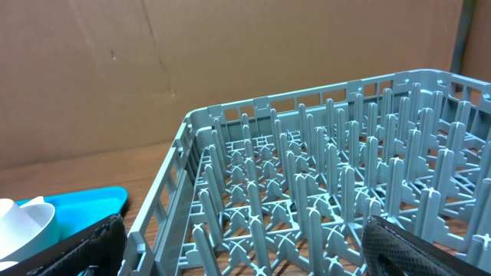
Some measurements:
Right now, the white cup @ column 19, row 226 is 0.391 metres from the gripper tips.
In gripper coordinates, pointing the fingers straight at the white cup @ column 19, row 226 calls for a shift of 0.301 metres to the left and 0.176 metres down.
